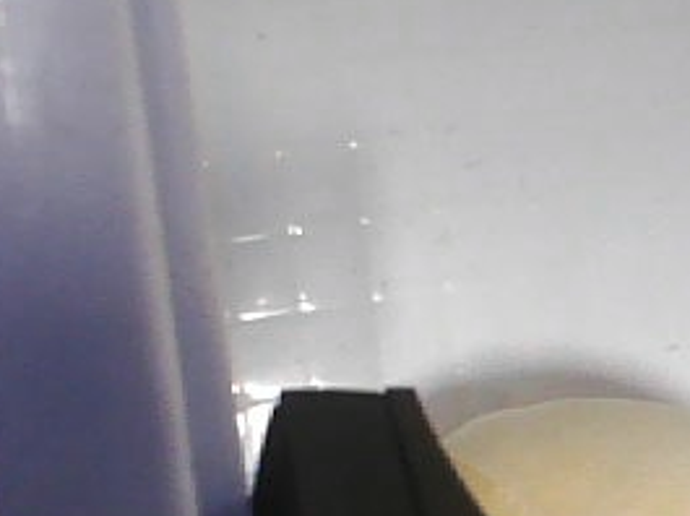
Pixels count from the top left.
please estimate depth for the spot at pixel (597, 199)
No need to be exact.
317 millimeters

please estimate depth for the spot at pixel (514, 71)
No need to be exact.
315 millimeters

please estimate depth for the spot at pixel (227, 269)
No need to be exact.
309 millimeters

